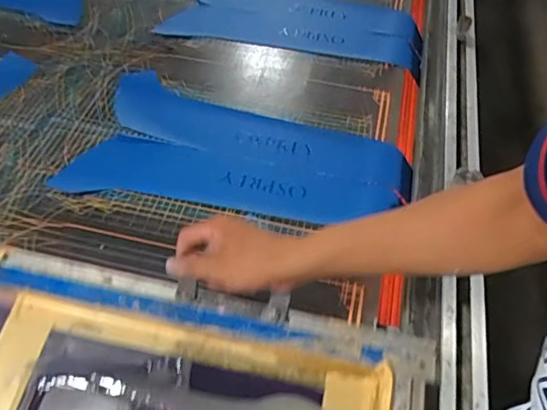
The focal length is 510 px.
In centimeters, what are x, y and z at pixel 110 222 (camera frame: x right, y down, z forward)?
(-21.3, 2.3, 67.0)

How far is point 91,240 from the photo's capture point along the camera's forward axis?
0.649m

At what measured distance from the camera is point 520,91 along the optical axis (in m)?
1.821

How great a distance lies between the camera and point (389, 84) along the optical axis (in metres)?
0.826

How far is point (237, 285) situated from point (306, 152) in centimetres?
33.3

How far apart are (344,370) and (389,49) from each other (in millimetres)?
591

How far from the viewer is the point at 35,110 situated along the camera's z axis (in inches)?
31.27

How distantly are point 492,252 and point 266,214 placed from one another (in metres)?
0.321

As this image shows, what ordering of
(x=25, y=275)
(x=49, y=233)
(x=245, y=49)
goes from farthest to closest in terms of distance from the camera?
(x=245, y=49), (x=49, y=233), (x=25, y=275)

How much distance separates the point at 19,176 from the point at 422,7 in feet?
2.478

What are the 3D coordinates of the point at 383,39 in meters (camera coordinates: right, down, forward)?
(0.194, -0.293, 0.895)

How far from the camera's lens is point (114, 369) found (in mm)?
489

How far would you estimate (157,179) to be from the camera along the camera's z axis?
70.1 cm

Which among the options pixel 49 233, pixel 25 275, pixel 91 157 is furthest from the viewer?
pixel 91 157

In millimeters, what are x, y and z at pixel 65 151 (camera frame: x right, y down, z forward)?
(-303, -78, 745)

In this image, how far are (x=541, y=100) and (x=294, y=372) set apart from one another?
170.5cm

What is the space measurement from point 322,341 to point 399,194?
29.0cm

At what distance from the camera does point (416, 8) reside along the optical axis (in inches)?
37.42

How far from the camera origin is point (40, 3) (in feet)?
3.226

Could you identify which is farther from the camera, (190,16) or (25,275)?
(190,16)

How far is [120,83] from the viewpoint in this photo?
0.830 metres

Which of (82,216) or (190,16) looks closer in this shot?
(82,216)

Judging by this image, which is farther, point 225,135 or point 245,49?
point 245,49
